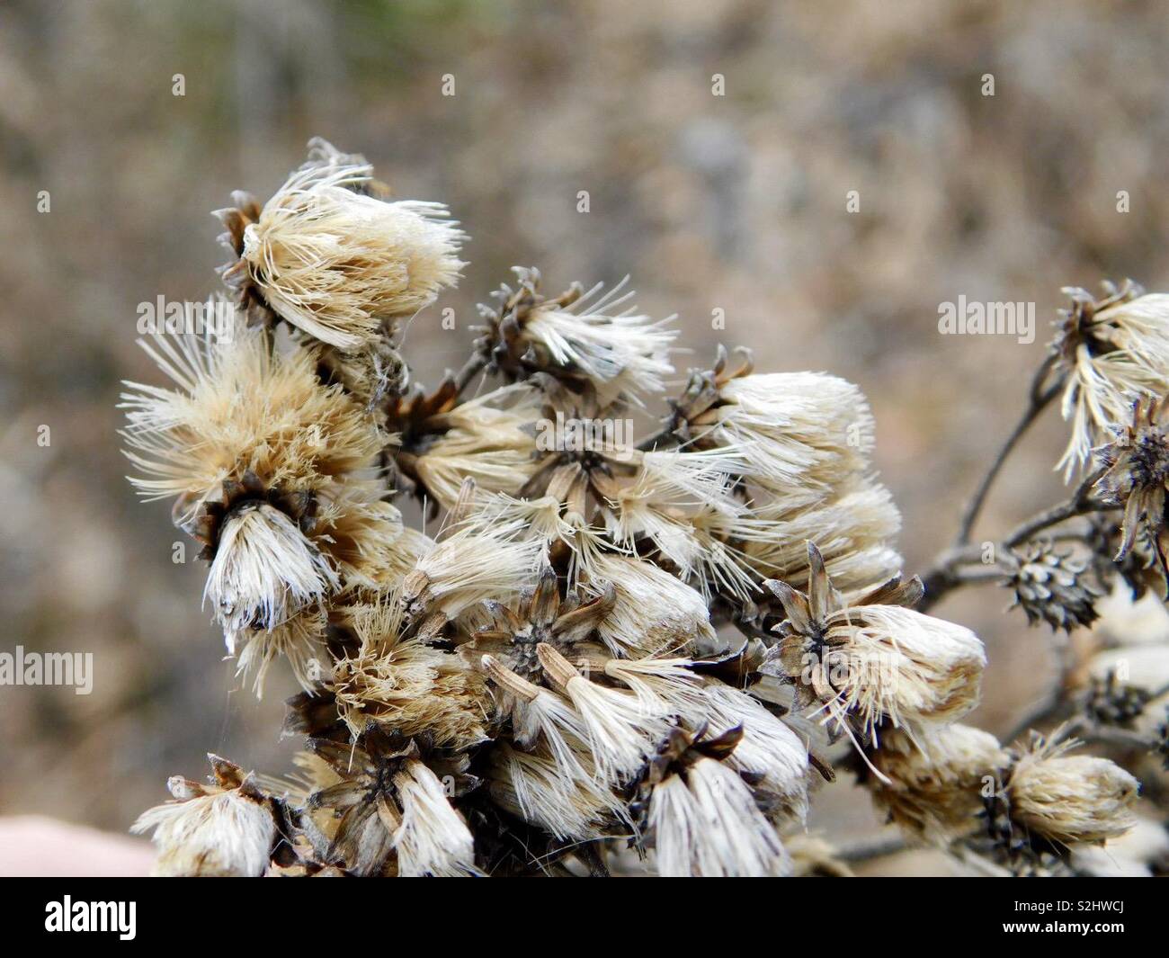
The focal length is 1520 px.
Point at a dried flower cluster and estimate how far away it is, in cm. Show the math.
Pixel: (579, 576)
Edge pixels: (137, 478), (1133, 786)
Apparent size = √((1133 − 137)² + (786 − 478)²) = 1043 px
True size ≈ 6.1 cm
Distance from the camera = focal length × true size ÷ apparent size = 1520 × 6.1 ÷ 1043 = 8.9 cm
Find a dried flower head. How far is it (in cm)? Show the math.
Pixel: (342, 253)
Edge pixels: (232, 246), (460, 262)
Apparent size = √((460 − 232)² + (262 − 246)²) = 229 px
True size ≈ 1.4 cm
Distance from the camera = focal length × true size ÷ apparent size = 1520 × 1.4 ÷ 229 = 9.3 cm
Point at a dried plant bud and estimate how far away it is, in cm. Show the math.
Pixel: (240, 419)
Edge pixels: (120, 407), (382, 437)
Apparent size = √((382 − 120)² + (437 − 407)²) = 264 px
True size ≈ 1.6 cm
Distance from the camera = focal length × true size ÷ apparent size = 1520 × 1.6 ÷ 264 = 9.2 cm
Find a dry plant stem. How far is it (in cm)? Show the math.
Pixel: (1006, 449)
Edge pixels: (955, 543), (1053, 355)
Apparent size = √((1053 − 955)² + (543 − 355)²) = 212 px
True size ≈ 1.4 cm
Distance from the camera = focal length × true size ÷ apparent size = 1520 × 1.4 ÷ 212 = 10.0 cm
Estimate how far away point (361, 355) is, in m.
0.090
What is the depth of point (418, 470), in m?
0.096
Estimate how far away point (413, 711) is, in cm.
8.5
